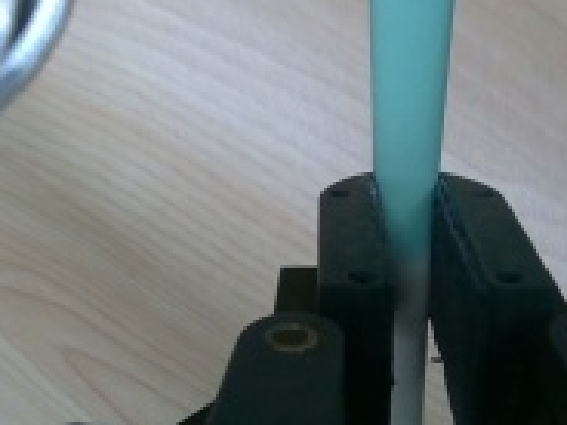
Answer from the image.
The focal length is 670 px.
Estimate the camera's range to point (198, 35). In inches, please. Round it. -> 10 inches.
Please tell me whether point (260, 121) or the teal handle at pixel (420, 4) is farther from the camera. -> Point (260, 121).
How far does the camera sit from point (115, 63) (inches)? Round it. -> 10 inches.
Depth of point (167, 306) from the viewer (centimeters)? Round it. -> 23 centimeters.
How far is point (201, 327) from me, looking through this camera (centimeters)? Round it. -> 23 centimeters.
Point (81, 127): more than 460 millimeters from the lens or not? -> Nope.
